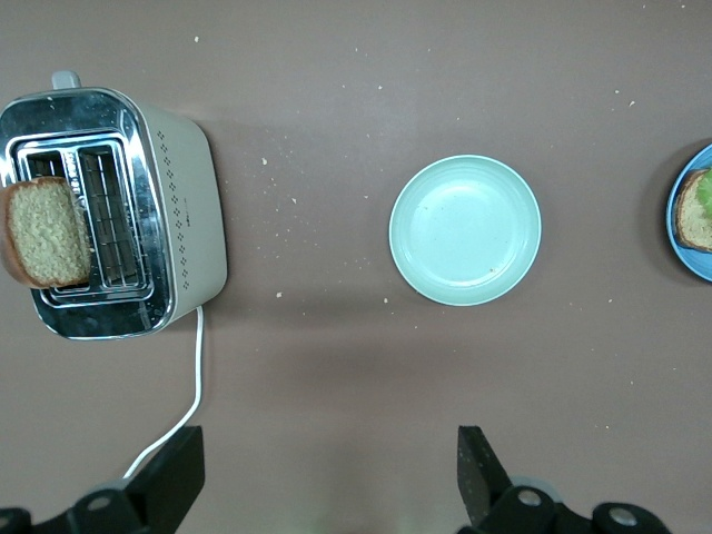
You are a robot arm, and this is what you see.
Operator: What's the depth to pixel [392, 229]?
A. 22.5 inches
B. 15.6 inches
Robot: A
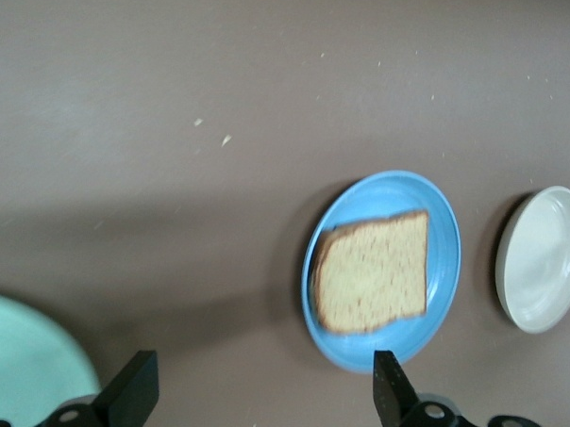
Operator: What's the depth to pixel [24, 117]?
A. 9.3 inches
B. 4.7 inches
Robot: A
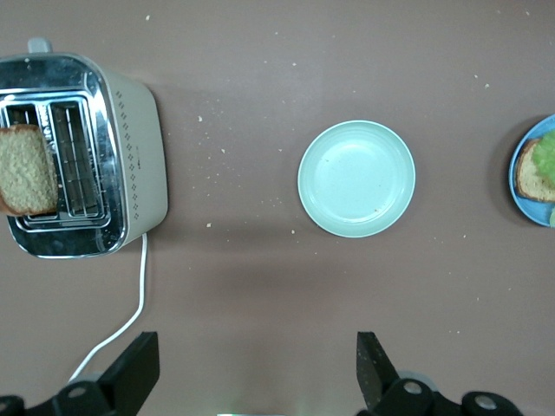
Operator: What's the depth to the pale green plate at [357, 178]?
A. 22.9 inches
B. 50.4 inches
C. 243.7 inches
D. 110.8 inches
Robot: A
